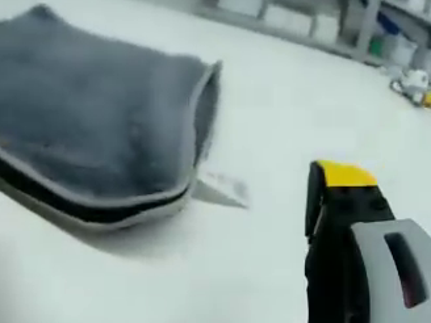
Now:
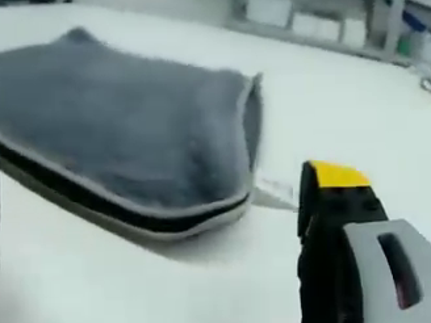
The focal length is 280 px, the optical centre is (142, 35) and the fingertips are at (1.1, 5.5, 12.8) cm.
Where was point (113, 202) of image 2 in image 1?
[45, 187]
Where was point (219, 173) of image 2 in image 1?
[160, 162]
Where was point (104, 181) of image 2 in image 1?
[38, 165]
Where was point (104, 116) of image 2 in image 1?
[53, 97]
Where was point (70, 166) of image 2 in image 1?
[6, 146]
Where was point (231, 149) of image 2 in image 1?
[178, 137]
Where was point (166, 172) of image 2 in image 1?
[103, 158]
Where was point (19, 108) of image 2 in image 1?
out of view
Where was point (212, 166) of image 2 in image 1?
[152, 154]
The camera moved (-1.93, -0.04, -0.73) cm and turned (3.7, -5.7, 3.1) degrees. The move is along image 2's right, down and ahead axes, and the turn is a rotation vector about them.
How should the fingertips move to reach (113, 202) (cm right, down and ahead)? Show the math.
In image 1: (45, 187)
Lens distortion: too large to triangulate
Estimated depth ~ 13.5 cm
Right of the camera ~ -1.6 cm
Down from the camera ~ 9.3 cm
Offset = (right, down, depth) - fingertips = (-1.6, 9.3, 13.5) - (1.1, 5.5, 12.8) = (-2.7, 3.8, 0.7) cm
Between the fingers? no
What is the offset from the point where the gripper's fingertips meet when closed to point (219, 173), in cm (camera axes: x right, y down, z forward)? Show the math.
In image 1: (160, 162)
Lens distortion: too large to triangulate
Estimated depth ~ 16.5 cm
Right of the camera ~ 5.1 cm
Down from the camera ~ 9.2 cm
Offset = (right, down, depth) - fingertips = (5.1, 9.2, 16.5) - (1.1, 5.5, 12.8) = (4.0, 3.7, 3.7) cm
Between the fingers? no
